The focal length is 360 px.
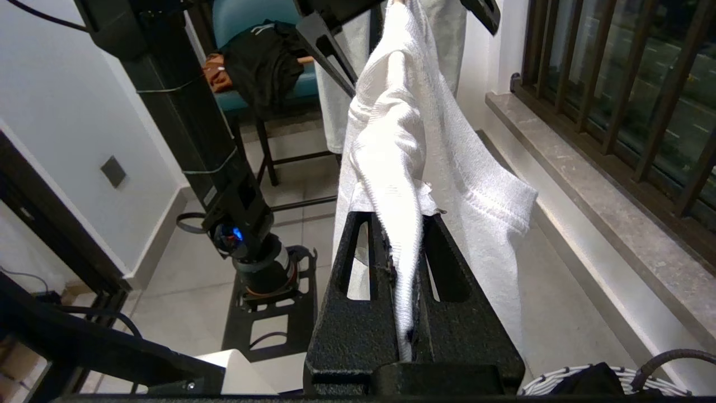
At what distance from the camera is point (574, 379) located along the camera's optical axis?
0.541 meters

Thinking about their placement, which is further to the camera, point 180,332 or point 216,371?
point 180,332

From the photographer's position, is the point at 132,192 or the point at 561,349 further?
the point at 132,192

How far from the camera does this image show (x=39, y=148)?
3.343 feet

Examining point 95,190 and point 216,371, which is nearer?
point 216,371

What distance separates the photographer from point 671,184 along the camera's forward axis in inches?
30.92

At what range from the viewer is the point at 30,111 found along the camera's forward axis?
3.280ft

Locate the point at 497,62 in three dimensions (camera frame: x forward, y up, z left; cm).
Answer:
(136.8, 53.2, -52.9)

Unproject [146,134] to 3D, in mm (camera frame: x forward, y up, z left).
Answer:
(1473, 280, 866)

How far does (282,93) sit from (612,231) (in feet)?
3.068

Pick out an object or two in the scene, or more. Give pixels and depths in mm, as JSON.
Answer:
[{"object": "stone sill", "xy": [559, 156], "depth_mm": 1048}]

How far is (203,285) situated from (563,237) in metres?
1.204

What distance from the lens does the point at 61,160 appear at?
108.0 cm

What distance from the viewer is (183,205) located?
65.77 inches

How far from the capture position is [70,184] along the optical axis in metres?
1.109

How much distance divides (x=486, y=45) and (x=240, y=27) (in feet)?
2.887

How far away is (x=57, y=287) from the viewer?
120.2cm

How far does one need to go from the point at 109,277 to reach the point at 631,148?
1647mm
